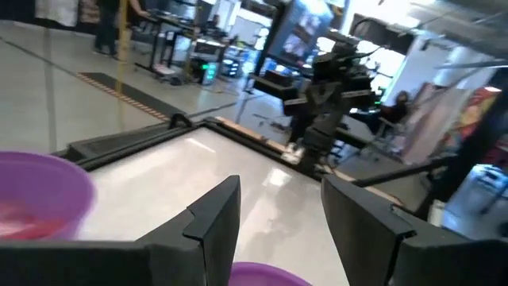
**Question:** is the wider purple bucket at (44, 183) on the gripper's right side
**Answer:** no

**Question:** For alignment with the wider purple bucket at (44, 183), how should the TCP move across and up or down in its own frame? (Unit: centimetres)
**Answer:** Left by 25.2 centimetres, down by 8.5 centimetres.

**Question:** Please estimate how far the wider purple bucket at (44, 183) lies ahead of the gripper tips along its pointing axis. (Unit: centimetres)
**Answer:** 16.0 centimetres.

